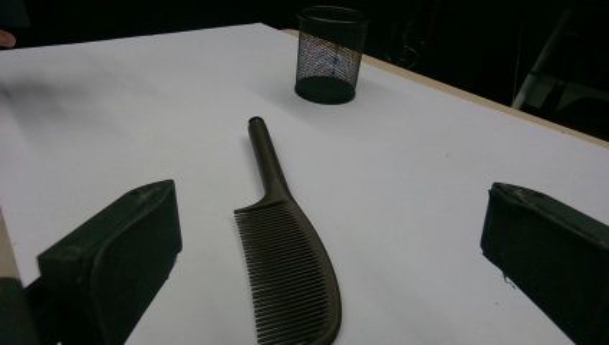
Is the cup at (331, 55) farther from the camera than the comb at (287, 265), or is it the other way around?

The cup

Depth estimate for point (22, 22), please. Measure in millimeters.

About 264 mm

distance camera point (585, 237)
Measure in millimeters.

About 65 mm

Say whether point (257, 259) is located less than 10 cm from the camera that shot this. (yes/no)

No

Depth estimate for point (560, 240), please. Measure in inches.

About 2.7 in

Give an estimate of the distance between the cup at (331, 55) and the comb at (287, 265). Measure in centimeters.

About 26.2 cm

